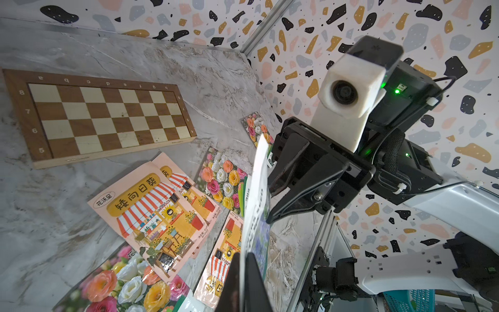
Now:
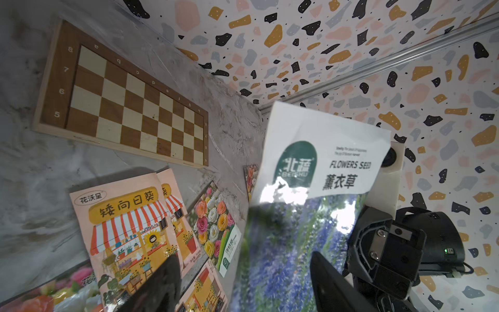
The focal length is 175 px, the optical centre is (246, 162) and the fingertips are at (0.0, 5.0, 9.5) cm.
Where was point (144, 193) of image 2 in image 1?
[146, 180]
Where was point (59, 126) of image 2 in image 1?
[48, 158]
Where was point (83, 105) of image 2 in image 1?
[57, 133]
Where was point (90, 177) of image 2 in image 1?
[98, 185]
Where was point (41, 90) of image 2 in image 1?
[20, 137]
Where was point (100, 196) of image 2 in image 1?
[110, 196]
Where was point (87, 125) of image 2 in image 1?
[68, 147]
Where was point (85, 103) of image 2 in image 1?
[58, 131]
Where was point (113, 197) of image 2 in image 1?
[121, 193]
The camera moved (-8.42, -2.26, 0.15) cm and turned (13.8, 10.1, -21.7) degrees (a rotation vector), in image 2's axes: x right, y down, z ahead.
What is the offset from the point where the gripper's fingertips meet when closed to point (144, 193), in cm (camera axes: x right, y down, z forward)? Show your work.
Same point in image 1: (146, 180)
Lens distortion: small
Corrected for the turn = (146, 180) rotated by (-13.8, -10.1, 21.7) degrees = (88, 177)
Parallax in x = 88 - 144 = -56 px
Pixels from centre = 88 - 246 = -158 px
Depth = (focal length × move right - pixels from centre × move ahead) / parallax = (175 × (-8.42) - (-158) × 0.15) / (-56) = (-1473.5 - (-23.7)) / (-56) = -1449.8 / (-56) = 25.9 cm
Right of the camera ≈ -15.1 cm
Down from the camera ≈ 4.2 cm
Offset = (right, down, depth) - fingertips = (-15.1, 4.2, 25.9) - (0.0, 5.0, 9.5) = (-15.1, -0.8, 16.4) cm
Is that point where the fingertips would close? no
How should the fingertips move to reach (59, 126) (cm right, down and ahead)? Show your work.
Same point in image 1: (48, 158)
Lens distortion: small
Corrected for the turn = (48, 158) rotated by (-13.8, -10.1, 21.7) degrees = (-18, 107)
Parallax in x = -18 - 59 = -77 px
Pixels from centre = -18 - 246 = -264 px
Depth = (focal length × move right - pixels from centre × move ahead) / parallax = (175 × (-8.42) - (-264) × 0.15) / (-77) = (-1473.5 - (-39.6)) / (-77) = -1433.9 / (-77) = 18.6 cm
Right of the camera ≈ -19.9 cm
Down from the camera ≈ -3.6 cm
Offset = (right, down, depth) - fingertips = (-19.9, -3.6, 18.6) - (0.0, 5.0, 9.5) = (-19.9, -8.6, 9.1) cm
Is that point where the fingertips would close? no
